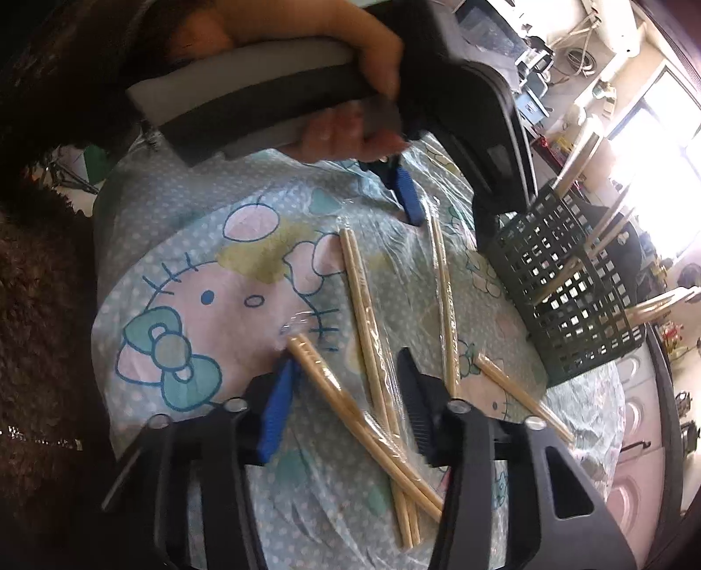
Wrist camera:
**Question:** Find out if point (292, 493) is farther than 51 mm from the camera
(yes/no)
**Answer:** yes

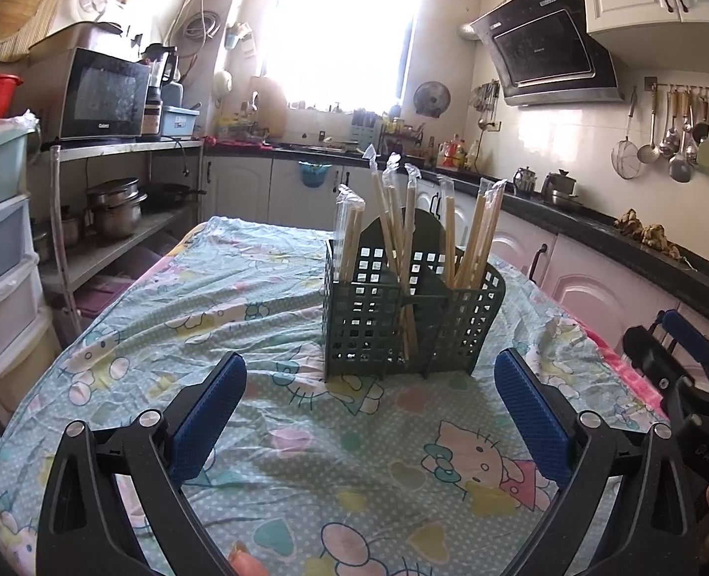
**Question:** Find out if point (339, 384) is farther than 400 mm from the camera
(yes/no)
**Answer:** no

